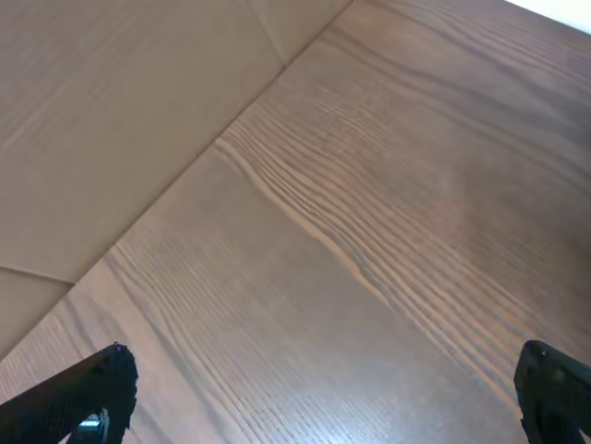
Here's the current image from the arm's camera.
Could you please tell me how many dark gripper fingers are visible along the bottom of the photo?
Two gripper fingers

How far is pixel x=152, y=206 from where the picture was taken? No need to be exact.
about 51 cm

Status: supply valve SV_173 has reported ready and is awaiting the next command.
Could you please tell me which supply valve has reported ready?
SV_173

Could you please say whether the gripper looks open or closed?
It is open

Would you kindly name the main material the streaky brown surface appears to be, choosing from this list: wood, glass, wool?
Wood

